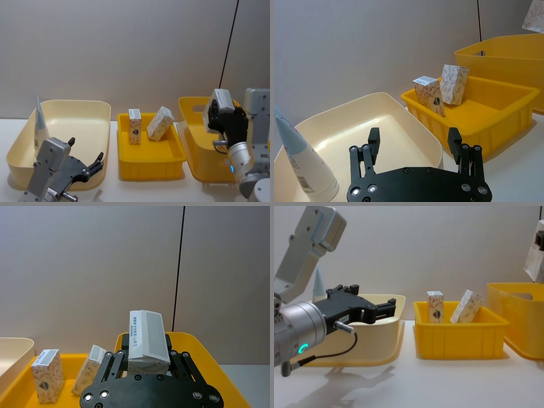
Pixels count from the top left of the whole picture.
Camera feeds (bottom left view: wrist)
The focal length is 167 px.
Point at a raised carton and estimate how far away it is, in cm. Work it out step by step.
Pixel: (147, 339)
Edge pixels: (129, 342), (166, 342)
Apparent span = 166 - 129 = 37 px
Actual span ≈ 3.3 cm
Depth = focal length × actual span / apparent span = 167 × 3.3 / 37 = 14.9 cm
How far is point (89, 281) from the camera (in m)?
0.430
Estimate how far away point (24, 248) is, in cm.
40.3
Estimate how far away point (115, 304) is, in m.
0.450
